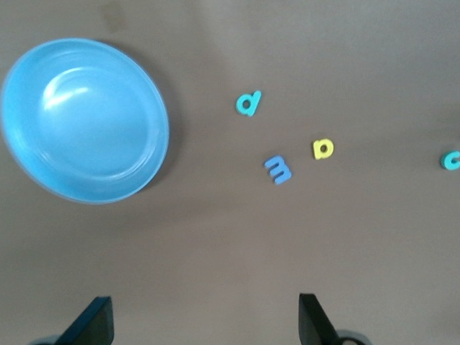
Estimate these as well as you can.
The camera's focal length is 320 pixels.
Say the move that gets the fingers lined up with the blue plate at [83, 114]. Measure in m.
left by 0.170m, up by 0.127m
Along the approach axis only, how far from the fingertips to the blue plate? Measure in m.
0.239m
